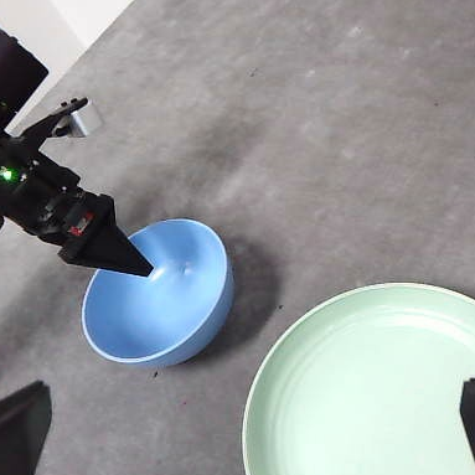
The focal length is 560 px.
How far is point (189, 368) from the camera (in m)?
0.465
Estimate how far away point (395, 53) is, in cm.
57.9
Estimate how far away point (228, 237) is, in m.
0.529
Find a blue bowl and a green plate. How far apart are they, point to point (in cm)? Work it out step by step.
Blue bowl: at (166, 303), depth ≈ 49.6 cm
Green plate: at (399, 421), depth ≈ 37.4 cm
Difference in the image plane ≈ 18.8 cm
Depth difference = 49.6 - 37.4 = 12.2 cm
Total distance = √(difference in the image plane² + depth difference²) = √(18.8² + 12.2²) = 22.4 cm
